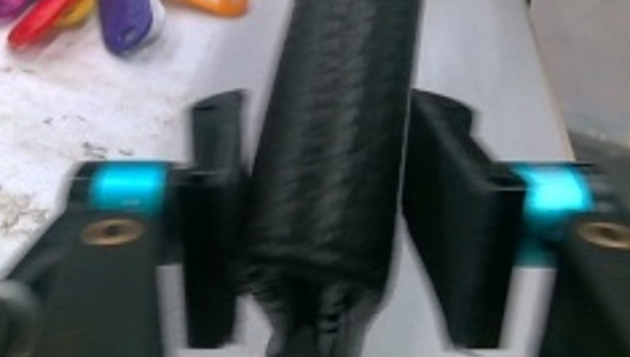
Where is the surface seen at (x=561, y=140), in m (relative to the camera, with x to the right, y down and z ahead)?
(0.094, -0.015, 0.229)

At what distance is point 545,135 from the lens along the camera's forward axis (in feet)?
0.75

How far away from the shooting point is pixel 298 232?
3.42 inches

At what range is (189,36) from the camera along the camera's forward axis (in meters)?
0.23

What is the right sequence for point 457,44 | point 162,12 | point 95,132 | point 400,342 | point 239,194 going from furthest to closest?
point 457,44
point 162,12
point 95,132
point 400,342
point 239,194

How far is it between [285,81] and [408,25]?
26 mm

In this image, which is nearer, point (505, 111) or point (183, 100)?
point (183, 100)

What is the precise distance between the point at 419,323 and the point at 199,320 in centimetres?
8.8

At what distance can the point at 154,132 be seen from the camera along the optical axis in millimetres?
191

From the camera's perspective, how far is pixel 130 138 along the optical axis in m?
0.19

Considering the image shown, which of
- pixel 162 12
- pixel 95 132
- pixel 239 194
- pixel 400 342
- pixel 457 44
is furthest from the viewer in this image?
pixel 457 44

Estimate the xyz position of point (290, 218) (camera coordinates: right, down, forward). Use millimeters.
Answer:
(-4, 6, 88)

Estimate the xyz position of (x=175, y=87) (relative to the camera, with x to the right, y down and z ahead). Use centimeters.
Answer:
(-5.1, -3.3, 20.8)

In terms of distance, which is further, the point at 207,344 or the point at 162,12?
the point at 162,12

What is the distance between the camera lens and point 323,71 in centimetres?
9.7

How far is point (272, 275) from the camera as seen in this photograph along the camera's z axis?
8.7 centimetres

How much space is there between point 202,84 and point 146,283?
6.20 inches

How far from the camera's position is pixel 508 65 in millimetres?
258

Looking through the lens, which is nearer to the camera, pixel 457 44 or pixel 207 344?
pixel 207 344

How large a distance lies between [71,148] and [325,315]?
4.57 inches

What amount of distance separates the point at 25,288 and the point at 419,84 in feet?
0.63

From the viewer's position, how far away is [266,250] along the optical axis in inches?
3.38
